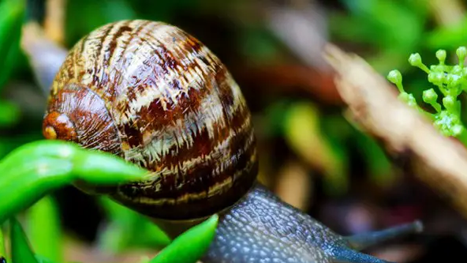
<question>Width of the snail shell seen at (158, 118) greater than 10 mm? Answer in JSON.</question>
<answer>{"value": true}</answer>
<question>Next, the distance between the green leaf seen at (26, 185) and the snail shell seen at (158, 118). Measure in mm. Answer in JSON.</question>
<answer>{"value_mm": 41}</answer>
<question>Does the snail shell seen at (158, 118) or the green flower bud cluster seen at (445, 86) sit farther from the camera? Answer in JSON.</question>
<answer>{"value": "snail shell"}</answer>
